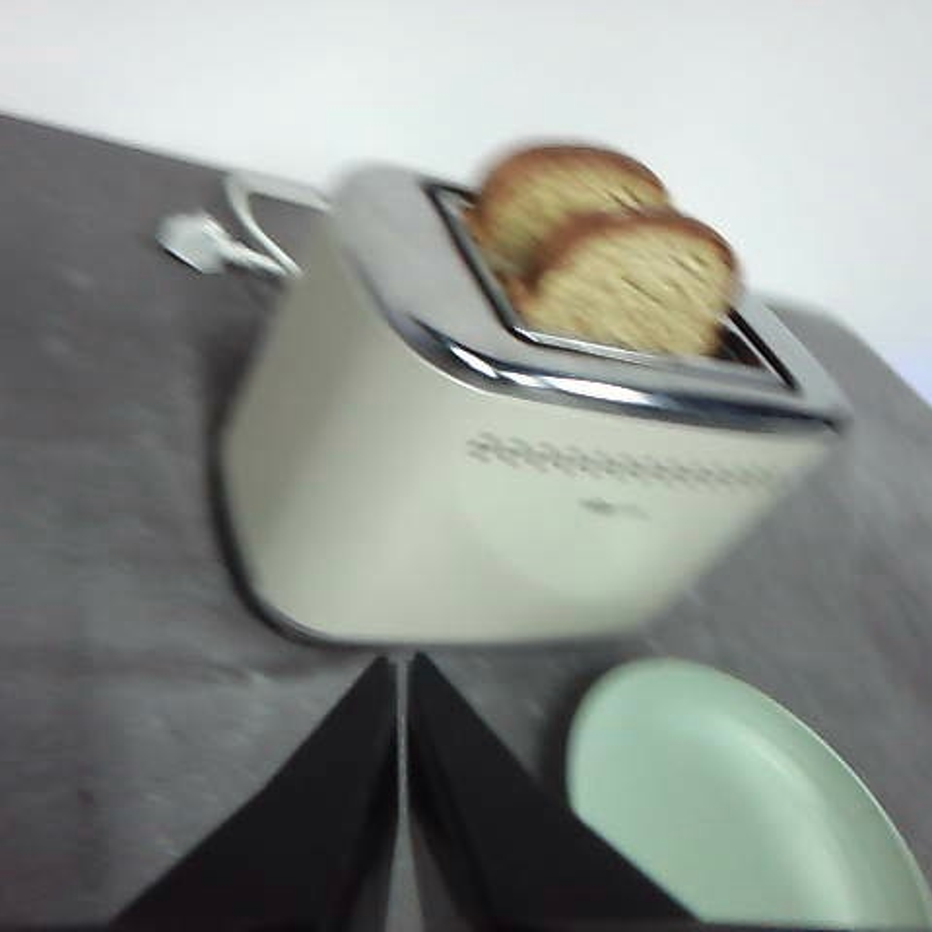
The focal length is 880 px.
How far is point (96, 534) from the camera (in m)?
0.412
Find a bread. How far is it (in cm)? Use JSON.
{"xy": [626, 282], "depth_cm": 35.5}
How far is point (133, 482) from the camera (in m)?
0.446
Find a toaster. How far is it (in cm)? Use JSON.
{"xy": [505, 488], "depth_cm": 34.5}
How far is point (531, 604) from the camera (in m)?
0.420
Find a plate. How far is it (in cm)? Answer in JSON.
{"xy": [738, 806], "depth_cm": 45.9}
